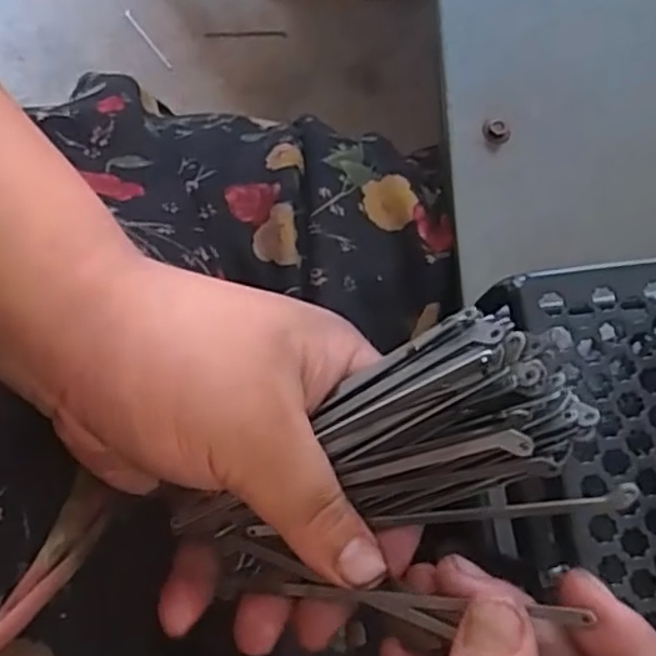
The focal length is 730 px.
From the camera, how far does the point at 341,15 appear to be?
3.200 feet

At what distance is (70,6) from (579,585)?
0.997 m

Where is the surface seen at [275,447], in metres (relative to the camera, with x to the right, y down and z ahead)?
(-0.014, 0.031, 0.189)

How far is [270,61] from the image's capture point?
954mm

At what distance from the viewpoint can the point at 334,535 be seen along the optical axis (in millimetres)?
200

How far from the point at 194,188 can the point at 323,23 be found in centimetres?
70.9

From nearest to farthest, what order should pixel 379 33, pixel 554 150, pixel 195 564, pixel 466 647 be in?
pixel 466 647 → pixel 195 564 → pixel 554 150 → pixel 379 33

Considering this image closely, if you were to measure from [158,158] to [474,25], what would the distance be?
6.98 inches

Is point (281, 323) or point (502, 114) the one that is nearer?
point (281, 323)

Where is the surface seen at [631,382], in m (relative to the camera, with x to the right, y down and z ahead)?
(0.097, 0.018, 0.233)

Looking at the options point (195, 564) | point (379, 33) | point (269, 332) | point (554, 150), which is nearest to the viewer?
point (269, 332)

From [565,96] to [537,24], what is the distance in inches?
1.78

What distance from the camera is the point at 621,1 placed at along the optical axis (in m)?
0.391

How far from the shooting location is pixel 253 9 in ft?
3.180

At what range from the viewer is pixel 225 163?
381 mm

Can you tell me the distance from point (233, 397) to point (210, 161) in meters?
0.223

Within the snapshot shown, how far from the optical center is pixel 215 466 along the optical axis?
190mm

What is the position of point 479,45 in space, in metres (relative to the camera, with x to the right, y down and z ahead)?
(0.078, -0.145, 0.375)

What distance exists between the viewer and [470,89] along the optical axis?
0.367 m

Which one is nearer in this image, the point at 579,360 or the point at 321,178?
the point at 579,360

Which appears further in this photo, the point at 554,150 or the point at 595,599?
the point at 554,150

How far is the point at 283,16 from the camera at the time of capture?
975 millimetres

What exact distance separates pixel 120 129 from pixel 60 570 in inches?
8.83
